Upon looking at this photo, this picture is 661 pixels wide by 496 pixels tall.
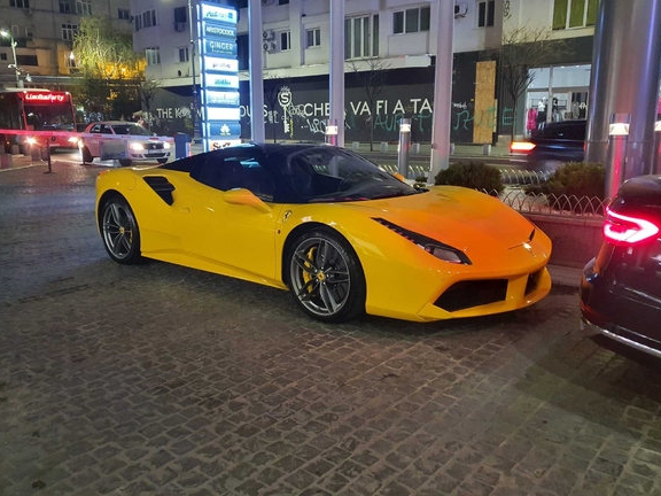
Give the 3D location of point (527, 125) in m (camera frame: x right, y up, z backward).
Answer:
(9.71, 6.03, -29.20)

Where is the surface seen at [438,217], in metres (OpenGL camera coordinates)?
(0.86, 0.24, -4.70)

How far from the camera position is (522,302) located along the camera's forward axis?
4.58 m

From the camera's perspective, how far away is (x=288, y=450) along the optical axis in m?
2.99

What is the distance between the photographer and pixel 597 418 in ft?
10.9

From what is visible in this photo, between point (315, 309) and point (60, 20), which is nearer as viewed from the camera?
point (315, 309)

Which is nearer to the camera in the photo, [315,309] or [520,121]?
[315,309]

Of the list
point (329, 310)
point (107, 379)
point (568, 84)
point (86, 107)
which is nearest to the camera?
point (107, 379)

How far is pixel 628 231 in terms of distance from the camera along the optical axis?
3302 mm

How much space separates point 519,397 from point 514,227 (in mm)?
1770

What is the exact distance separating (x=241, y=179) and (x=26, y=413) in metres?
2.92

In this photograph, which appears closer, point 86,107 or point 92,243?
point 92,243

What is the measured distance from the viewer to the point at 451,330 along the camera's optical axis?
4670mm

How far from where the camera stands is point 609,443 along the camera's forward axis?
120 inches

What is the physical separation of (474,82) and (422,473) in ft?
97.1

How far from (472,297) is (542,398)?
1039 mm

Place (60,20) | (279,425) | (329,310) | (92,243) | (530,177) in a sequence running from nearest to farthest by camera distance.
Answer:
1. (279,425)
2. (329,310)
3. (92,243)
4. (530,177)
5. (60,20)

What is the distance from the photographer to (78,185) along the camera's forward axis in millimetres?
15185

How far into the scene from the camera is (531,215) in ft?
21.6

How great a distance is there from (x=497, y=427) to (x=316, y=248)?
7.10 ft

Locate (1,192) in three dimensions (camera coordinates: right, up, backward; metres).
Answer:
(-7.62, 1.29, -13.55)

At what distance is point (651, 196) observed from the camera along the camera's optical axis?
327 centimetres

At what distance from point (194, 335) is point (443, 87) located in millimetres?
8731
